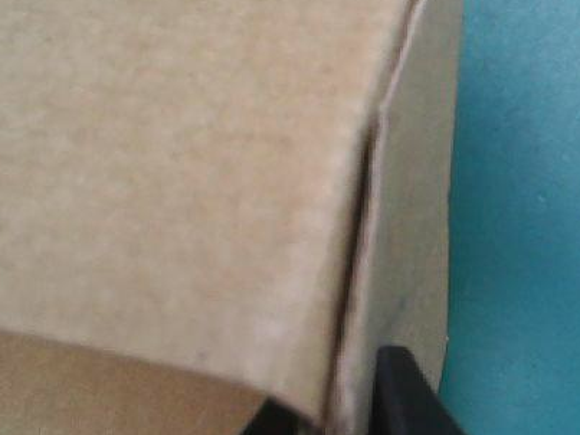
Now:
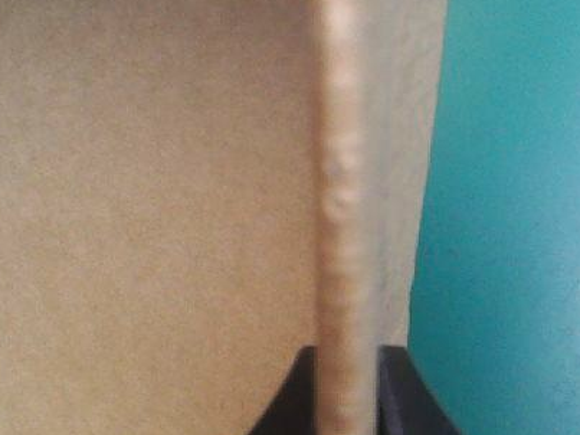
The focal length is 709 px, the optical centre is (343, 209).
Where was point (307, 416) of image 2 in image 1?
on the gripper
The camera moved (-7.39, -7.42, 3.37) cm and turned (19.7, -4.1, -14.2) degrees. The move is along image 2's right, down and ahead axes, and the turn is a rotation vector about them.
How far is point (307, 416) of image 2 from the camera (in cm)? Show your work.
In image 1: it moves with the camera, so can't triangulate
Estimated depth: about 9.3 cm
